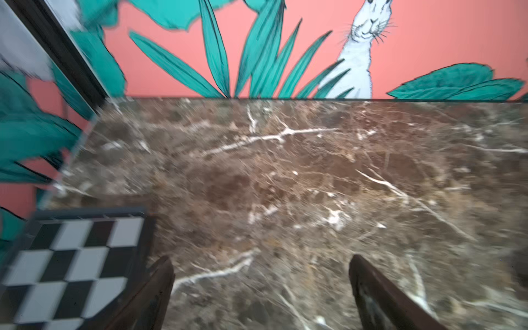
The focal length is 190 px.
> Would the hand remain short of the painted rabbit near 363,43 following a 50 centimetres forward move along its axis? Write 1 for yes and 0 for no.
0
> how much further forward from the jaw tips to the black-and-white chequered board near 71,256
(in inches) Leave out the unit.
2.5
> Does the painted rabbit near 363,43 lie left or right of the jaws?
right
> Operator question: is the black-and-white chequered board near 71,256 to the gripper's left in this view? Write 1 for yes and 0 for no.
1
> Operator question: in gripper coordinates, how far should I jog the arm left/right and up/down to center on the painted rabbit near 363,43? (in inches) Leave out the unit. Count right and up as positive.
[8.1, 4.6]
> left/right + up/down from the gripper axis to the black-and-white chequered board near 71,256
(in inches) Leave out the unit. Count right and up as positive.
[-7.5, -3.1]
